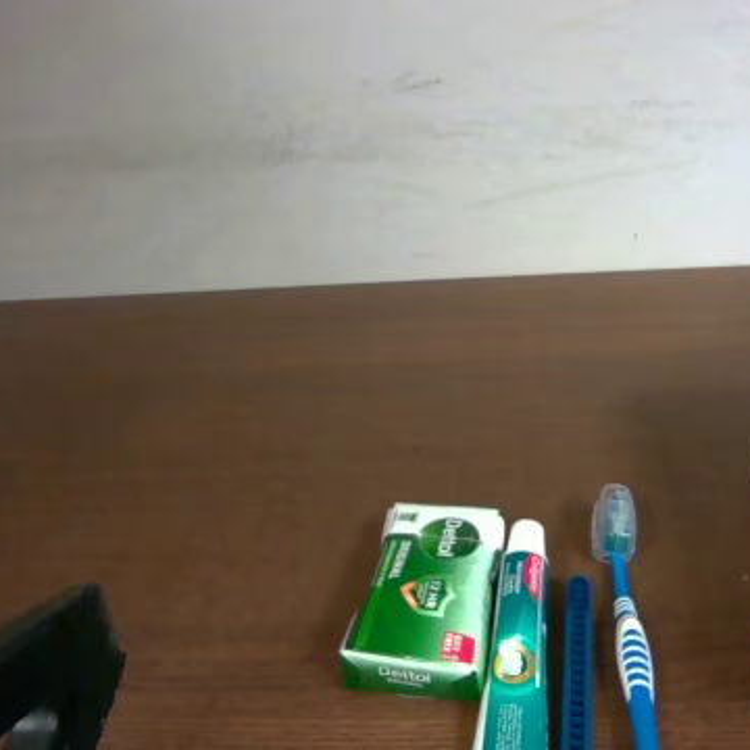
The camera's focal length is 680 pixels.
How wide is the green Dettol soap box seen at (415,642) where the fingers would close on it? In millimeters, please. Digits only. 51
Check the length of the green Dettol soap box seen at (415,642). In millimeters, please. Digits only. 84
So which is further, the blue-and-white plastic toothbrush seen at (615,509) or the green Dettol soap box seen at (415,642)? blue-and-white plastic toothbrush
